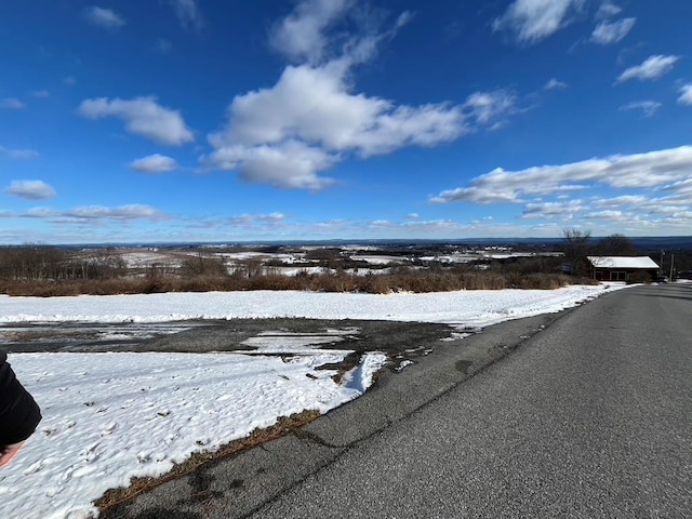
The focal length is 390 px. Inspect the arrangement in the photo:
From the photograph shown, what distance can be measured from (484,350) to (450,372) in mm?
2293

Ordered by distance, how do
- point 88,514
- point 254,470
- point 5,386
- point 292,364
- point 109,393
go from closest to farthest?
point 5,386 → point 88,514 → point 254,470 → point 109,393 → point 292,364

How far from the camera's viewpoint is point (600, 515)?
304 centimetres

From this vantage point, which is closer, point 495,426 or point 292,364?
point 495,426

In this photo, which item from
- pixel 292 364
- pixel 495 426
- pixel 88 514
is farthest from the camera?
pixel 292 364

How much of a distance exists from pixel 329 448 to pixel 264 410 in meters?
1.31

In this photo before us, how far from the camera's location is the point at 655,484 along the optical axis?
344 cm

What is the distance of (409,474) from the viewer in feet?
11.7

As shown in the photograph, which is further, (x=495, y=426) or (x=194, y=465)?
(x=495, y=426)

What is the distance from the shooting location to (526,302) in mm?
22531

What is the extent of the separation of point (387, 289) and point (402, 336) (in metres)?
20.0

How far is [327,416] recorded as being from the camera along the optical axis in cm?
489

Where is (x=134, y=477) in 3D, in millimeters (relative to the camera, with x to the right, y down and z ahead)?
(-1898, 1957, 3461)

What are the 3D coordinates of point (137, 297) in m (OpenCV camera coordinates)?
(-14.13, 2.61, 26.16)

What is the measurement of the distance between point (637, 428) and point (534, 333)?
704 centimetres

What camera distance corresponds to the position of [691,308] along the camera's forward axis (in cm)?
2150

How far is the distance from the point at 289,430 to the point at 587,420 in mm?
3730

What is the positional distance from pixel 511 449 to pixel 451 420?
846mm

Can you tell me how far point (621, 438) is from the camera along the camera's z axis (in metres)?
4.36

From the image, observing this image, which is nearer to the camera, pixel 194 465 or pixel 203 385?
pixel 194 465

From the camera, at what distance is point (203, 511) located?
9.96ft

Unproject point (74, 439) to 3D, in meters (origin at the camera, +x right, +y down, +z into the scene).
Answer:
(-2.96, 1.96, 4.19)

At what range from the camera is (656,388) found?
20.3 feet
